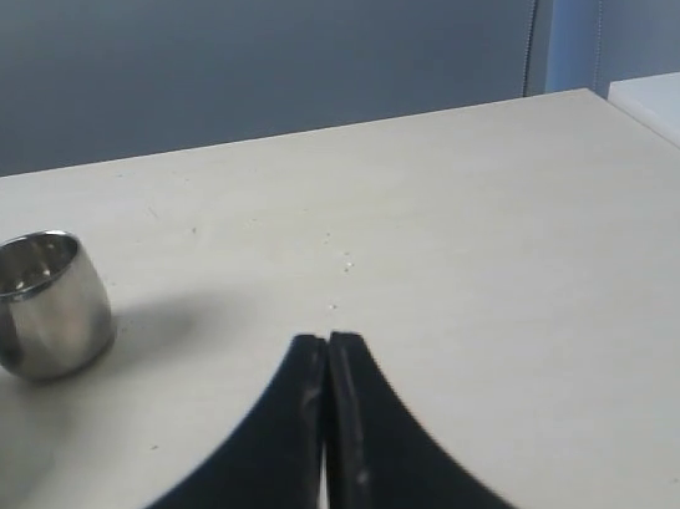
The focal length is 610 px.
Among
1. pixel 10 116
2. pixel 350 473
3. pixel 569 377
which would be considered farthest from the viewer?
pixel 10 116

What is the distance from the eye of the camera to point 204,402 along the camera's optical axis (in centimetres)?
36.7

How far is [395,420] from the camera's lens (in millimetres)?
87

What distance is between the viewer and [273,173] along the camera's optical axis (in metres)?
0.601

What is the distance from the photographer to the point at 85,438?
0.354 metres

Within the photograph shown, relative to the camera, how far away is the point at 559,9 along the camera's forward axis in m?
0.912

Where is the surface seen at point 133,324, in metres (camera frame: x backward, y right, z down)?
(-0.432, -0.144, 0.048)

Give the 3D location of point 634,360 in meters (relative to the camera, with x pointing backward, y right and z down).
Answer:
(-0.359, 0.167, 0.060)

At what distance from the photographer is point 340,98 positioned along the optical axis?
3.037 ft

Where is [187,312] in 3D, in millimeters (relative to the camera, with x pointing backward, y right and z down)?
(-436, -108, 41)

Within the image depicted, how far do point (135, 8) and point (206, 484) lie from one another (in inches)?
33.51

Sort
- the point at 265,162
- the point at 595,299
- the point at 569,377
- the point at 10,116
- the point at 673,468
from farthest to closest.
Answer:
the point at 10,116
the point at 265,162
the point at 595,299
the point at 569,377
the point at 673,468

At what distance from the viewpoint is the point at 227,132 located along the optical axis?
0.922m

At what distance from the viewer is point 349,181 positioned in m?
0.573

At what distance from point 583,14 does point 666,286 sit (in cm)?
65.2

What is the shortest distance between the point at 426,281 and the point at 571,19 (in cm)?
67.4

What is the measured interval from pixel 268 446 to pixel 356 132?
1.982 ft

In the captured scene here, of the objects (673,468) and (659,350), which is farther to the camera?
(659,350)

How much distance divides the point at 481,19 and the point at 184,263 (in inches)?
25.21

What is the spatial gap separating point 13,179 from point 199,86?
0.312 m

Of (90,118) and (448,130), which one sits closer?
(448,130)

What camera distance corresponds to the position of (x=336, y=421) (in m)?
0.093

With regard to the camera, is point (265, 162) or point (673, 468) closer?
point (673, 468)
